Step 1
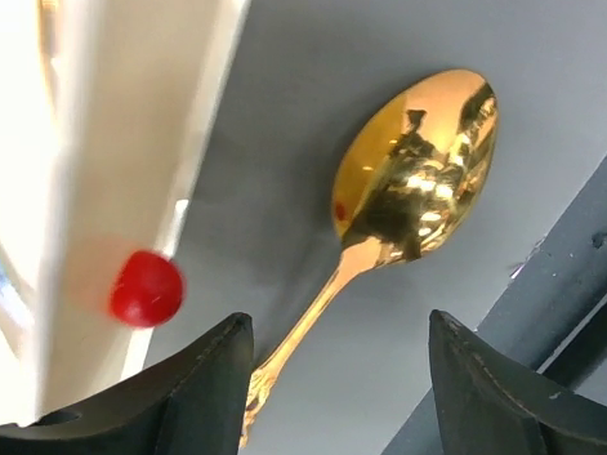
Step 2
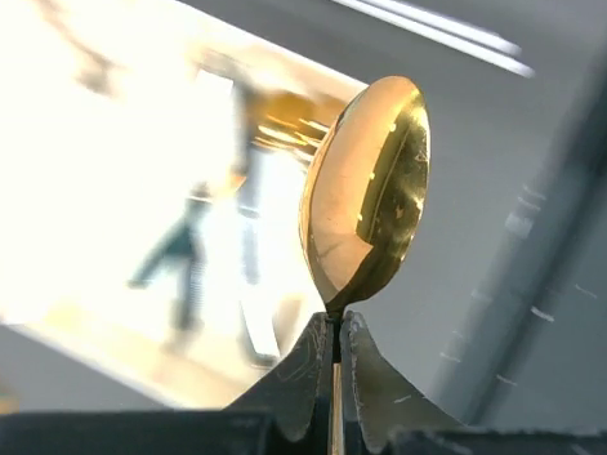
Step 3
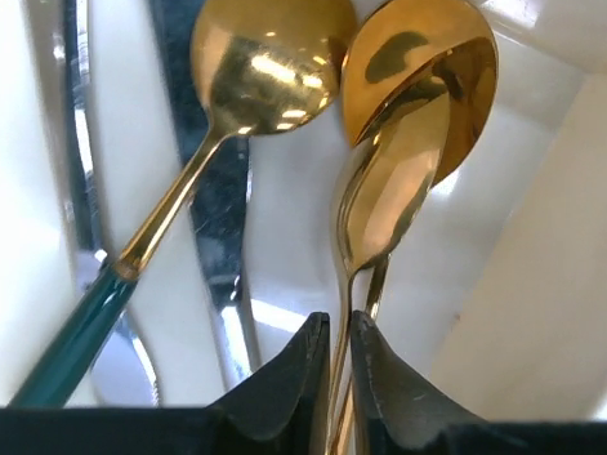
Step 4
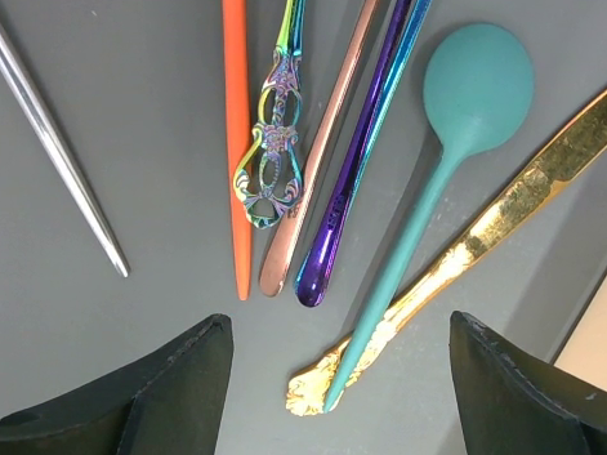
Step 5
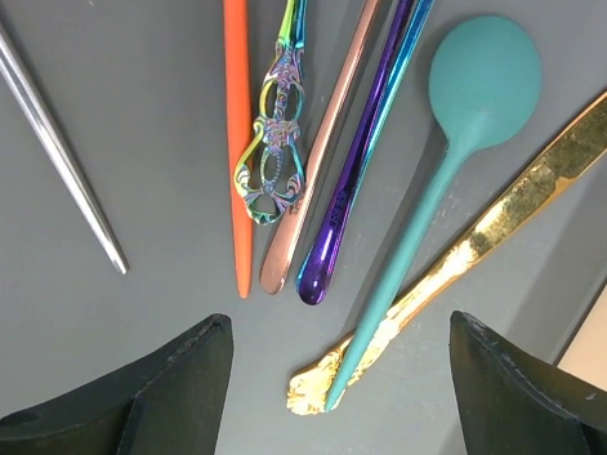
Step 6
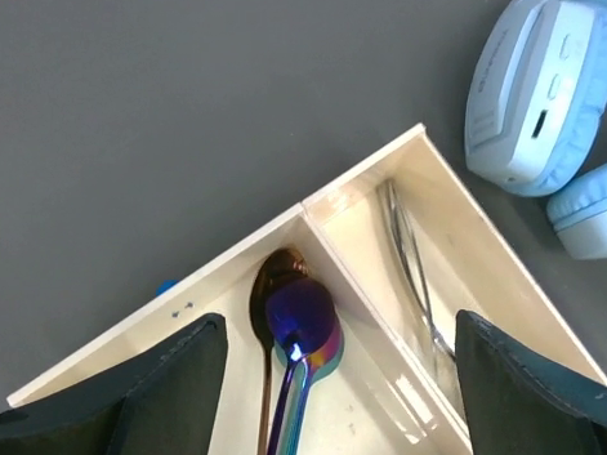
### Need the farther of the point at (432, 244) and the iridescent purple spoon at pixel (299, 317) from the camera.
The point at (432, 244).

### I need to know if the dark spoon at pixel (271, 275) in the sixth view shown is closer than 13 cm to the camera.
No.

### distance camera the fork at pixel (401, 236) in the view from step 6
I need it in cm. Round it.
About 30 cm.

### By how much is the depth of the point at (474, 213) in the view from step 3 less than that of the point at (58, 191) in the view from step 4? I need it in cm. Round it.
5 cm.

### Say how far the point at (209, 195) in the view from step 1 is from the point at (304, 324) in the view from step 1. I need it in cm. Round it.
About 5 cm.

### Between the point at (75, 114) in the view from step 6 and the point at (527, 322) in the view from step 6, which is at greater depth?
The point at (75, 114) in the view from step 6.

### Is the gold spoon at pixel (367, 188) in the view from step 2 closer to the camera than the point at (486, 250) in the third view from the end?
Yes.

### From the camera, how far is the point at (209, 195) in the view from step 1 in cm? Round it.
About 15 cm.

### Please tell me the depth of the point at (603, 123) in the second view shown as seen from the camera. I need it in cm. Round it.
About 34 cm.

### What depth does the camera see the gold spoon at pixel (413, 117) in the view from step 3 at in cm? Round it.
About 12 cm.

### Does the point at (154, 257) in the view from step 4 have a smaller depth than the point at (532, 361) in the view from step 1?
No.

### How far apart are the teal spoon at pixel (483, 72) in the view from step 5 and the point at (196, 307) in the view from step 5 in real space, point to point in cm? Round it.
About 15 cm.

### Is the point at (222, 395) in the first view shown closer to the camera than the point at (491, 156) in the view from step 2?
Yes.

